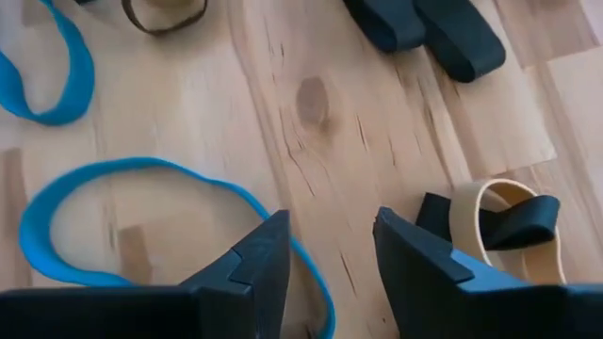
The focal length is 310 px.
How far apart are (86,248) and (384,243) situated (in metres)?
0.145

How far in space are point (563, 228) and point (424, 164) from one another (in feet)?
0.232

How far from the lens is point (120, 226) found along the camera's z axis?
0.150 m

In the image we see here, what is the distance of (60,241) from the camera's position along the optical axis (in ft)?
0.491

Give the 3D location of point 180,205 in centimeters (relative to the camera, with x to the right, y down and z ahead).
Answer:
(-6.3, 1.8, 15.1)

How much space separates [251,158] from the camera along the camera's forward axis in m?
0.154

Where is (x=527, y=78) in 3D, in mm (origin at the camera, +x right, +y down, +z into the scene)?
(114, -47, 156)

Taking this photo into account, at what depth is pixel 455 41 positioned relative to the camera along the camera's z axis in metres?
0.142

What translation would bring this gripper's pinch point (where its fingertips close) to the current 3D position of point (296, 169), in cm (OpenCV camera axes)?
(-1.6, -1.8, 4.3)

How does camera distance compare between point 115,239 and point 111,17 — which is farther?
point 111,17

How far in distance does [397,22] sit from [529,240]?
111 millimetres

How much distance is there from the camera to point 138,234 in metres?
0.149

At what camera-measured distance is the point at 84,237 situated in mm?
150

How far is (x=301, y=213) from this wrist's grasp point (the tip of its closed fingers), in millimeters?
42

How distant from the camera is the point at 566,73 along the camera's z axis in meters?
0.156

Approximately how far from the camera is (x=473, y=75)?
14.4cm

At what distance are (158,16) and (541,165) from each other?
0.214 m

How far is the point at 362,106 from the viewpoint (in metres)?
0.157

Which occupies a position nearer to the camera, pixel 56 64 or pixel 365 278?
pixel 365 278

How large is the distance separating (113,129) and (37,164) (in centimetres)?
4.3

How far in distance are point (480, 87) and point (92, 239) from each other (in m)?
0.210

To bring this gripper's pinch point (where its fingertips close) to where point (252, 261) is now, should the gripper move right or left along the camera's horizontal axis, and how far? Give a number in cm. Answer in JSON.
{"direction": "left", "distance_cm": 2.2}

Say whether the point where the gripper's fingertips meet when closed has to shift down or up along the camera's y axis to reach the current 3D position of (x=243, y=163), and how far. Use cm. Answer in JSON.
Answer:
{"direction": "up", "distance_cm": 2.2}

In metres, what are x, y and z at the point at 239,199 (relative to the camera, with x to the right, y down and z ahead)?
(-0.033, 0.014, 0.151)
